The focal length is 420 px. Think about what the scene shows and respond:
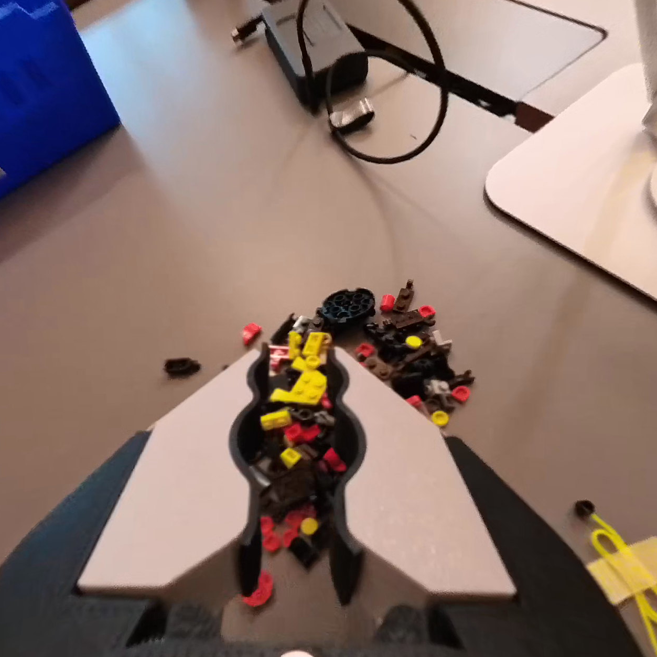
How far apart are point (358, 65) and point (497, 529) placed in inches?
15.12

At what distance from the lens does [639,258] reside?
248 mm

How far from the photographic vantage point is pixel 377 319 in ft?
0.842

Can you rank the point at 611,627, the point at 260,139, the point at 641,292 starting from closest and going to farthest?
the point at 611,627 < the point at 641,292 < the point at 260,139

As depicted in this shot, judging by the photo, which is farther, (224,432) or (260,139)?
(260,139)

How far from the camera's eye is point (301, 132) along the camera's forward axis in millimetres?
363

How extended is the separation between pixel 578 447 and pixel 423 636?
0.182 meters

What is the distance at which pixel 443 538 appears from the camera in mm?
68

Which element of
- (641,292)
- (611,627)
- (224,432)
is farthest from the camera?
(641,292)

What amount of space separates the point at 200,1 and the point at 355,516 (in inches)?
23.79

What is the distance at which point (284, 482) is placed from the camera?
0.198m

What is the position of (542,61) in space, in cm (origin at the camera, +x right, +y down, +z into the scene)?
(15.8, -19.3, 36.1)

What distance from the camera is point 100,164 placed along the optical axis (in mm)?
386

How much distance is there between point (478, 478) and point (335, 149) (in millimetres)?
310

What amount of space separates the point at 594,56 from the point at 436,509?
39.8 centimetres

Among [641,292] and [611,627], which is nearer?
[611,627]

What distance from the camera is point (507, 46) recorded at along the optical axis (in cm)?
37.8

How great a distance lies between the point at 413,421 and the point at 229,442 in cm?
4.2

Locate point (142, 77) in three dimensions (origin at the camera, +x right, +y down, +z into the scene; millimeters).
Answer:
(-187, -243, 451)

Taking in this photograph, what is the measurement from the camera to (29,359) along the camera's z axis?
27.8 centimetres

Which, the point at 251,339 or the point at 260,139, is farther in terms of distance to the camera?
the point at 260,139

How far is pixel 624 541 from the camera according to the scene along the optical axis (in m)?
0.177

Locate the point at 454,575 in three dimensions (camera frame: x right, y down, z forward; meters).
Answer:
(0.019, 0.039, 0.062)
